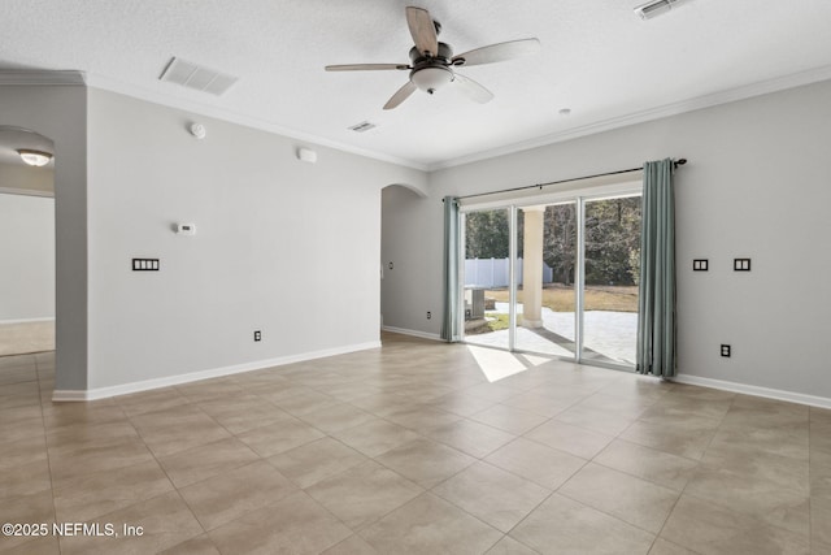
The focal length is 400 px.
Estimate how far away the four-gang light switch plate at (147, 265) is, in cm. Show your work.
Opposite edges: (131, 264), (160, 265)
Physical size ≈ 28.1 cm
Size in pixels = √((160 − 131)² + (265 − 264)²) = 29 px
Depth = focal length × physical size / size in pixels = 400 × 28.1 / 29 = 387.6 cm
